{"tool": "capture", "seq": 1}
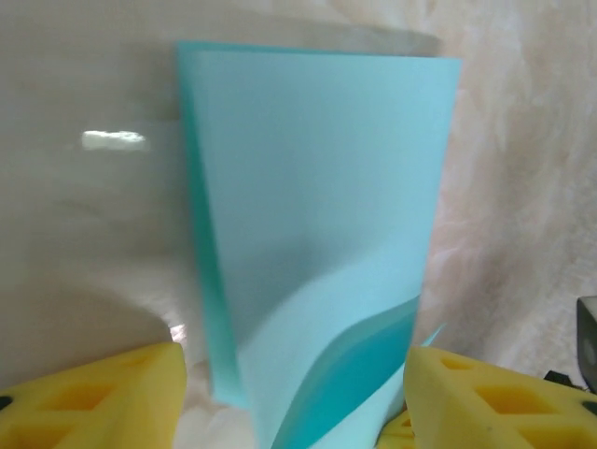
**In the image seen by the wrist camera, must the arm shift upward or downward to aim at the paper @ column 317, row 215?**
up

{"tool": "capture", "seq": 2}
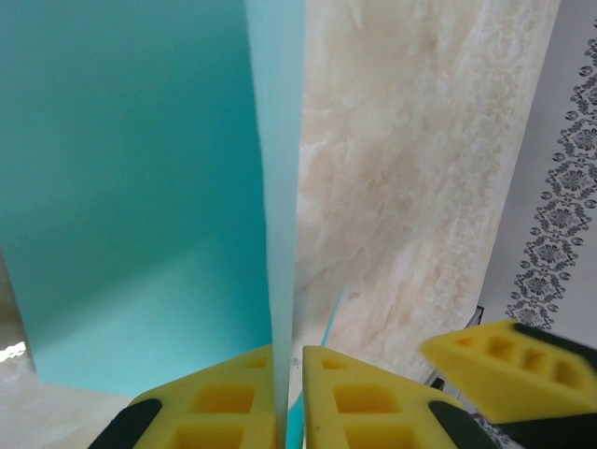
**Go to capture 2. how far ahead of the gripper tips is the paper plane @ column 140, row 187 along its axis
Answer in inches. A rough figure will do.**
1 inch

